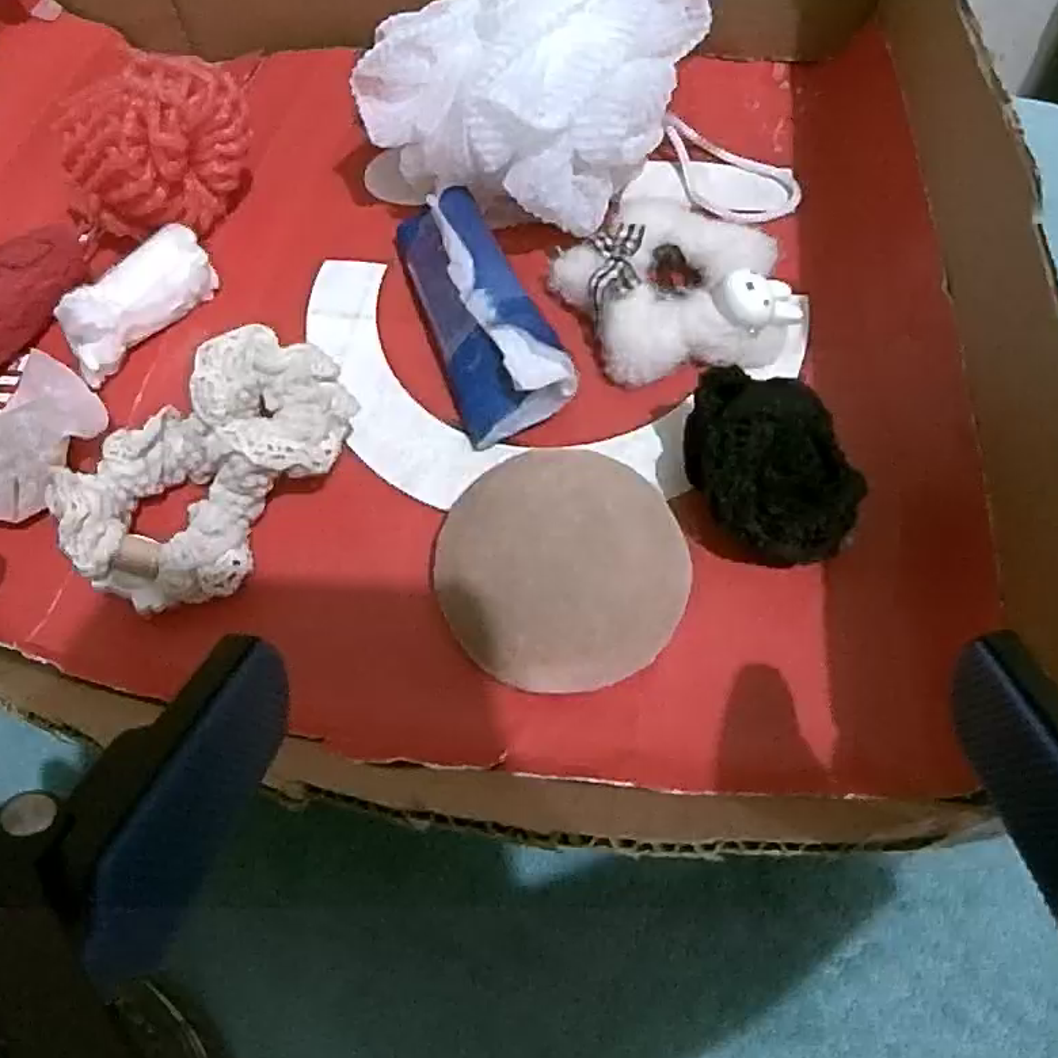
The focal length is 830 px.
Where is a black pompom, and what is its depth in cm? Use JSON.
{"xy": [761, 452], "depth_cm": 16.2}
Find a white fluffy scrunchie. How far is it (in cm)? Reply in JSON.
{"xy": [271, 410], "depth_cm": 17.2}
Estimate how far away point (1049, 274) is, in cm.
13.0
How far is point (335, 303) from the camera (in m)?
0.219
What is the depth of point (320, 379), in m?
0.175
